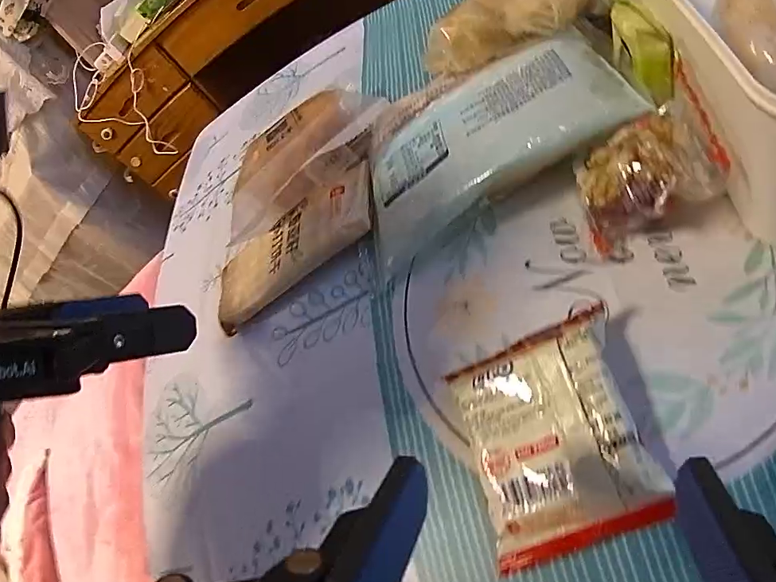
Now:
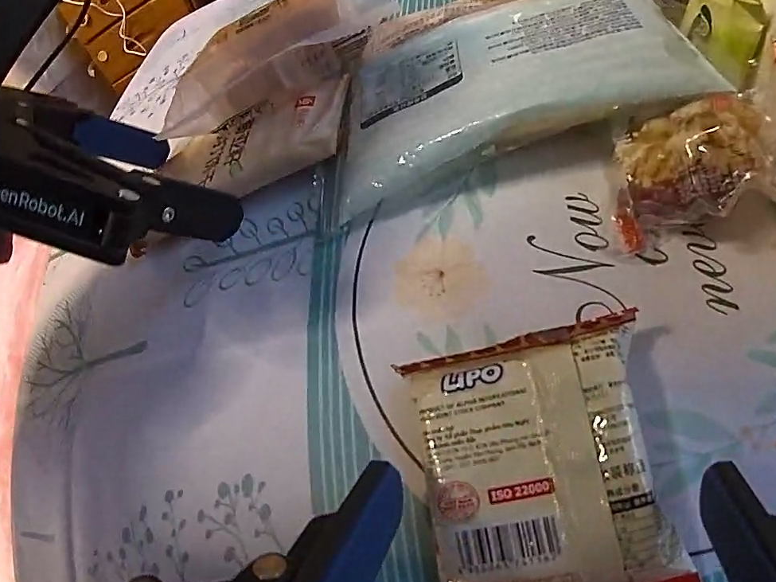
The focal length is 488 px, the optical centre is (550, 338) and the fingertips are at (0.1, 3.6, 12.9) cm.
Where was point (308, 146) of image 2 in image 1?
[348, 229]
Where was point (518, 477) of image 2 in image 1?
[534, 438]
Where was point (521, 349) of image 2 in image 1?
[524, 347]
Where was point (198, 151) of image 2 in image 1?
[262, 247]
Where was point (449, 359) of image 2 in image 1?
[477, 365]
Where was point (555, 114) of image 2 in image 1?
[524, 164]
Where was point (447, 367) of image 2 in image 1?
[476, 370]
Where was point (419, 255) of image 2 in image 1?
[448, 293]
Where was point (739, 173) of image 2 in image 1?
[665, 179]
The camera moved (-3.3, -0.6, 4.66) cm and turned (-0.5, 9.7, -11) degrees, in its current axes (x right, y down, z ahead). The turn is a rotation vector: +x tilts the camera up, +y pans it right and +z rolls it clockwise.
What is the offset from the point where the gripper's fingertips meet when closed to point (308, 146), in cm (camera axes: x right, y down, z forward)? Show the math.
Match in image 1: (348, 229)
Lens distortion: too large to triangulate
Depth by eye: about 16.2 cm
Right of the camera: about -9.4 cm
Down from the camera: about -7.4 cm
From the fingertips = (right, down, depth) - fingertips = (-9.4, -7.4, 16.2) - (0.1, 3.6, 12.9) = (-9.5, -11.0, 3.3) cm
Would closing now pinch that exact spot? no
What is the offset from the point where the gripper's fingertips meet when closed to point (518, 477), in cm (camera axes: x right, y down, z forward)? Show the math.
Match in image 1: (534, 438)
Lens distortion: small
Corrected for the turn = (534, 438) rotated by (0.5, -9.7, 11) degrees = (432, 423)
Parallax in x = 432 - 518 = -86 px
Pixels from centre = 432 - 550 = -118 px
Depth = (focal length * move right - pixels from centre * move ahead) / parallax = (488 * (-3.3) - (-118) * 4.66) / (-86) = (-1610.4 - (-549.88)) / (-86) = -1060.52 / (-86) = 12.3 cm
Right of the camera = (x - centre x) * depth / focal length = (518 - 550) * 12.3 / 488 = -0.8 cm
Down from the camera = (y - centre y) * depth / focal length = (477 - 338) * 12.3 / 488 = 3.5 cm
From the fingertips = (right, down, depth) - fingertips = (-0.8, 3.5, 12.3) - (0.1, 3.6, 12.9) = (-0.9, -0.1, -0.6) cm
Would closing now pinch that exact spot? yes
